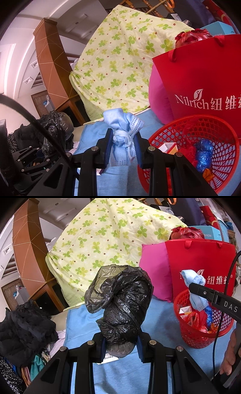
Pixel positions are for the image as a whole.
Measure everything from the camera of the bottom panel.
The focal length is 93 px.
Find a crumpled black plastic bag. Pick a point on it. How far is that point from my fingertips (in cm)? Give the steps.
Where the fingertips would meet: pixel (120, 325), depth ≈ 13.1 cm
Crumpled black plastic bag: pixel (122, 300), depth ≈ 9.3 cm
Forward = object depth - fingertip depth = 9.3 - 13.1 = -3.8 cm
Right of the fingertips ≈ 0.2 cm
Down from the fingertips ≈ -3.5 cm
Distance = sqrt(forward^2 + right^2 + down^2) = sqrt((-3.8)^2 + 0.2^2 + (-3.5)^2) = 5.2 cm
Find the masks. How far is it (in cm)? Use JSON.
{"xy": [197, 300], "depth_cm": 12.1}
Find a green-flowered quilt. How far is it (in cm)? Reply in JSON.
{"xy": [105, 238], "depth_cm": 83.7}
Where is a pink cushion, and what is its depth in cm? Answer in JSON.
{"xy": [155, 270], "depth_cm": 48.0}
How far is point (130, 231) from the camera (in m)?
0.620
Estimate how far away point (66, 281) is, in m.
0.850
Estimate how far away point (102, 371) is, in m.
0.289
